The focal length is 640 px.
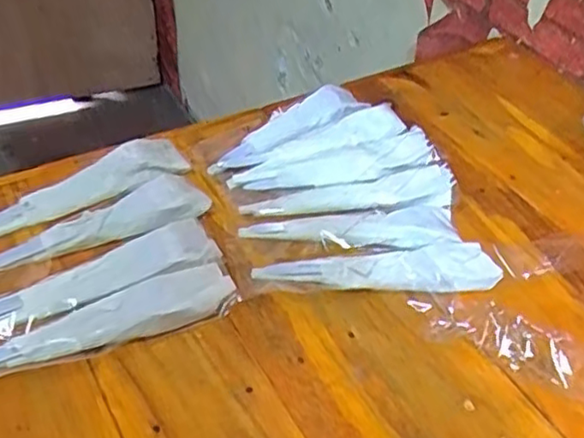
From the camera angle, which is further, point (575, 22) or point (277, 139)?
point (575, 22)

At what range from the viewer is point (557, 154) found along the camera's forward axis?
536 mm

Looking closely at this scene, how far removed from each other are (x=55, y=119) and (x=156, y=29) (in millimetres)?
341

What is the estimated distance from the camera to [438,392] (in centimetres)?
37.5

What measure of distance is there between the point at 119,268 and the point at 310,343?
0.420ft

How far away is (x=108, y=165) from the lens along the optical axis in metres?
0.463

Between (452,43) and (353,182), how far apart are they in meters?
0.337

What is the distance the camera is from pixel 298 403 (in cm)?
36.4

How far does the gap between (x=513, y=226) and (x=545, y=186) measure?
0.054 m

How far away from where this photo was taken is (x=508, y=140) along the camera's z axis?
1.788ft

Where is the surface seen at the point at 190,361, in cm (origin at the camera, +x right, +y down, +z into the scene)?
(-6.0, 8.4, 37.8)

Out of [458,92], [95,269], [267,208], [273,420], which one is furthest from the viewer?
[458,92]

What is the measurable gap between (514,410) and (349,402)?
95mm

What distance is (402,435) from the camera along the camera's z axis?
35.6 centimetres

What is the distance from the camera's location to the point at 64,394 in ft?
1.152

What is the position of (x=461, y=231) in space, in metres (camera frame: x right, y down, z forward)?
(0.121, 0.009, 0.458)

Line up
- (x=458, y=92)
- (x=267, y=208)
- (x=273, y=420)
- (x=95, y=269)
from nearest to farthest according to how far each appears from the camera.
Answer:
1. (x=273, y=420)
2. (x=95, y=269)
3. (x=267, y=208)
4. (x=458, y=92)

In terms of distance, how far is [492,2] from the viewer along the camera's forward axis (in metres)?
0.671

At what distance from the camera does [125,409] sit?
1.159 feet

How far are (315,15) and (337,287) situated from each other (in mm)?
688

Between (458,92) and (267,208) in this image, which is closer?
(267,208)

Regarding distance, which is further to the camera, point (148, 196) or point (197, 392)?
point (148, 196)

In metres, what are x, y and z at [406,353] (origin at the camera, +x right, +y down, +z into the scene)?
(0.070, 0.082, 0.390)
